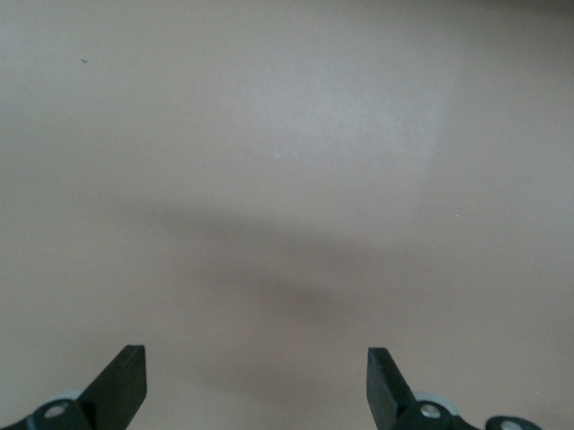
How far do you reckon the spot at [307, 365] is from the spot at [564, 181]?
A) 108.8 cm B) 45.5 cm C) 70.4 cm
B
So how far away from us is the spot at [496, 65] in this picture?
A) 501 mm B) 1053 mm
A
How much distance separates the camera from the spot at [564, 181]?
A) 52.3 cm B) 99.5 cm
A
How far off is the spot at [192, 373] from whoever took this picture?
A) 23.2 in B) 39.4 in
A
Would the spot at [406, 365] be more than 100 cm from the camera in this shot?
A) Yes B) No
B
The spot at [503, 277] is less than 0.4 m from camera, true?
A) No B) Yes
A
